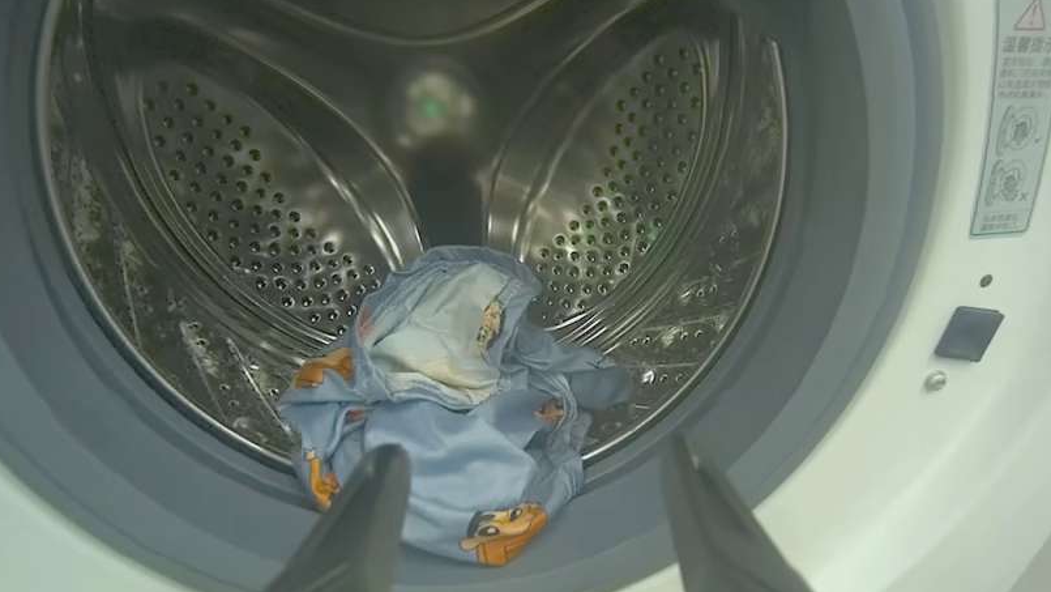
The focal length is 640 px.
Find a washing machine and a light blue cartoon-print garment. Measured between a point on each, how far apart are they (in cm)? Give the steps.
Washing machine: pixel (868, 133), depth ≈ 19.7 cm
Light blue cartoon-print garment: pixel (451, 382), depth ≈ 31.2 cm
Difference across the image ≈ 17.0 cm
Depth difference = 31.2 - 19.7 = 11.5 cm
Straight-line distance = sqrt(difference across the image^2 + depth difference^2) = sqrt(17.0^2 + 11.5^2) = 20.5 cm
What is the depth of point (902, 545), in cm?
28.1
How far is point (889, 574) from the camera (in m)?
0.285
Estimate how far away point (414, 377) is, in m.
0.304
